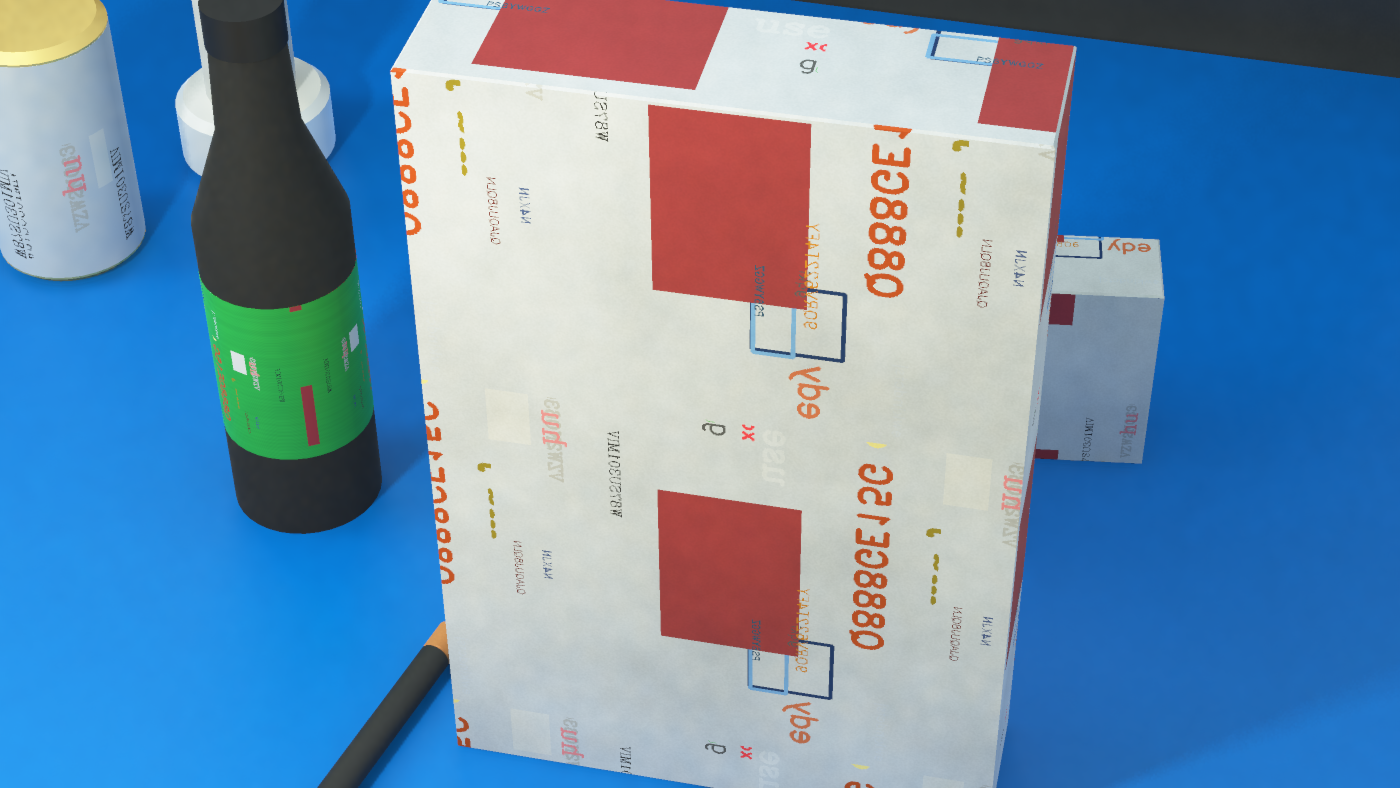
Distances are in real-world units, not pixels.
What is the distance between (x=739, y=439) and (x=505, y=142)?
12.6 cm

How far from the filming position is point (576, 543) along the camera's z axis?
86.7cm

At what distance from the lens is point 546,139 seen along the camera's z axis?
0.762m

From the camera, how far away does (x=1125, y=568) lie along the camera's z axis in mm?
1018

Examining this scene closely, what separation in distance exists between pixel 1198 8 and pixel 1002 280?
0.612m

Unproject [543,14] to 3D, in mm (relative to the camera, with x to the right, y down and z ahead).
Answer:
(-48, -115, 780)

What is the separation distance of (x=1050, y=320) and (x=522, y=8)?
0.318 metres

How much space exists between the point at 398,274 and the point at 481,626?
304 millimetres

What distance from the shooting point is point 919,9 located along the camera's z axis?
4.480ft

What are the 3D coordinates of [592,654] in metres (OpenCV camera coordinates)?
(-0.038, 0.091, 0.900)

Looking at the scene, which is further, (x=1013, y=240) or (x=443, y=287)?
(x=443, y=287)

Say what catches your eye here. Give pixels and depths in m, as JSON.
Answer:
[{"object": "box", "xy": [731, 381], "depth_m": 0.806}]

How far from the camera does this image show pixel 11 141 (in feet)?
3.653

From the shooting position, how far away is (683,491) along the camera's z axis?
841mm

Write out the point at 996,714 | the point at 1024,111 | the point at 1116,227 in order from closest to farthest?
1. the point at 1024,111
2. the point at 996,714
3. the point at 1116,227

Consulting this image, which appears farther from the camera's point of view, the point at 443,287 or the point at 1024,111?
the point at 443,287

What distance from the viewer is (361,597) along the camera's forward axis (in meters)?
1.008

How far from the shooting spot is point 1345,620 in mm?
995
